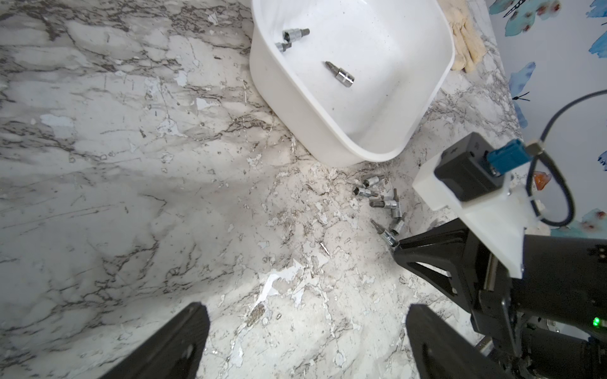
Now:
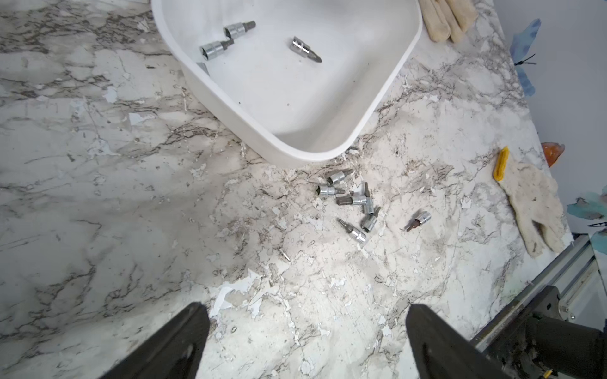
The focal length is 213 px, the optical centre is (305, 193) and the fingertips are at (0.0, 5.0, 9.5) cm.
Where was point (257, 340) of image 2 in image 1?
[298, 329]
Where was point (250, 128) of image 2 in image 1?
[318, 116]
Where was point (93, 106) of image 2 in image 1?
[165, 87]
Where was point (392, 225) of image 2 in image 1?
[414, 231]
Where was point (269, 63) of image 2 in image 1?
[318, 68]
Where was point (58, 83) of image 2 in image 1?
[135, 61]
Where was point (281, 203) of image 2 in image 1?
[324, 200]
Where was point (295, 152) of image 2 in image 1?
[354, 147]
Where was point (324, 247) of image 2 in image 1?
[358, 245]
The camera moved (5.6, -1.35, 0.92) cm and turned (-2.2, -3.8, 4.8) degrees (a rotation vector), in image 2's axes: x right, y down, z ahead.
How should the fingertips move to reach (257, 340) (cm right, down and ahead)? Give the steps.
Match in image 1: (298, 329)
Lens distortion: small
Without the rotation = (298, 329) rotated by (2.2, 3.8, -4.8) degrees = (323, 318)
Parallax in x = 323 - 257 = 66 px
Pixels from centre = 323 - 305 = 18 px
Depth = (focal length * move right - pixels from centre * move ahead) / parallax = (213 * 5.6 - 18 * 0.92) / 66 = (1192.8 - 16.56) / 66 = 1176.24 / 66 = 17.8 cm
Right of the camera: about -4.0 cm
Down from the camera: about 11.6 cm
Offset = (right, down, depth) - fingertips = (-4.0, 11.6, 17.8) - (0.0, 5.0, 9.5) = (-4.0, 6.6, 8.3) cm
Is that point where the fingertips would close? no
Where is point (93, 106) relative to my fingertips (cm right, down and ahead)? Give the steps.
Match in image 1: (165, 87)
Lens distortion: small
Without the rotation = (165, 87) rotated by (2.2, 3.8, -4.8) degrees = (174, 93)
Parallax in x = 174 - 93 = 81 px
Pixels from centre = 174 - 305 = -131 px
Depth = (focal length * move right - pixels from centre * move ahead) / parallax = (213 * 5.6 - (-131) * 0.92) / 81 = (1192.8 - (-120.52)) / 81 = 1313.32 / 81 = 16.2 cm
Right of the camera: about -16.3 cm
Down from the camera: about -6.2 cm
Offset = (right, down, depth) - fingertips = (-16.3, -6.2, 16.2) - (0.0, 5.0, 9.5) = (-16.3, -11.2, 6.7) cm
Is that point where the fingertips would close? no
